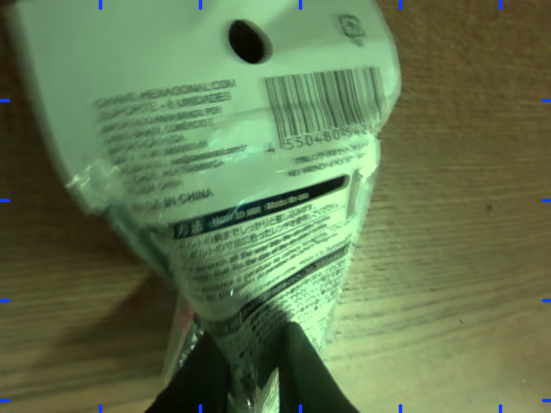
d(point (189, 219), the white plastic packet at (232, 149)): 1.8 cm
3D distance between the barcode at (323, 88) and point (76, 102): 5.5 cm
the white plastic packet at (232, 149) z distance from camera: 8.0 cm
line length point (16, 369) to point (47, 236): 4.2 cm
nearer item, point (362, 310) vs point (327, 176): point (327, 176)
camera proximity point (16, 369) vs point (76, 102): point (76, 102)
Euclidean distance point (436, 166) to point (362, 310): 6.0 cm
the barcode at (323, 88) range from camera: 9.1 cm
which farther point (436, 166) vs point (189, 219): point (436, 166)
